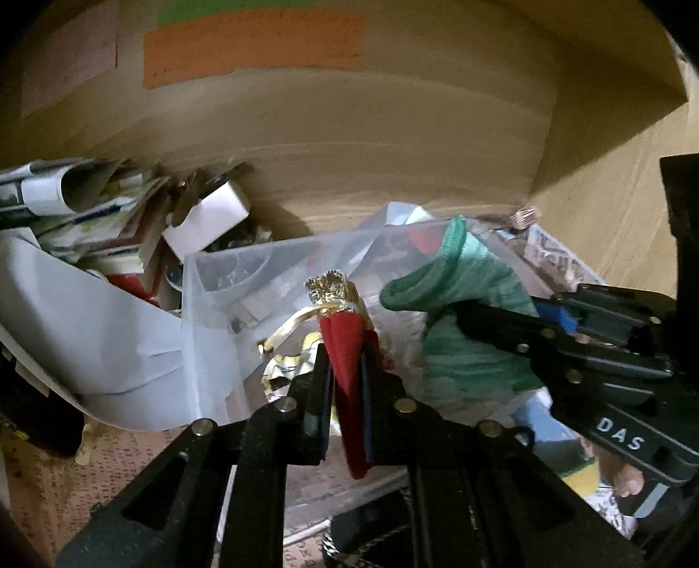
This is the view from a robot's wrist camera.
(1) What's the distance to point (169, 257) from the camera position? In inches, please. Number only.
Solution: 8.0
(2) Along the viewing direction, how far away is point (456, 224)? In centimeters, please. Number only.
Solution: 11.7
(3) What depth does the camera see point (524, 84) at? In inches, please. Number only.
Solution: 9.4
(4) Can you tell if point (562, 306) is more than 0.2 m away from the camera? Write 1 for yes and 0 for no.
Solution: 0
